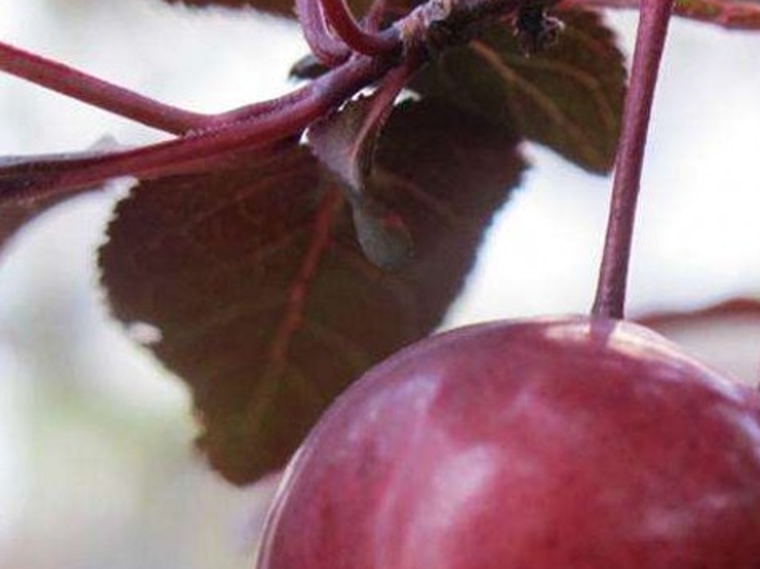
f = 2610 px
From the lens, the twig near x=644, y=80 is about 11 cm away.
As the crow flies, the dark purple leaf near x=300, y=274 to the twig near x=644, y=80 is 3 cm.
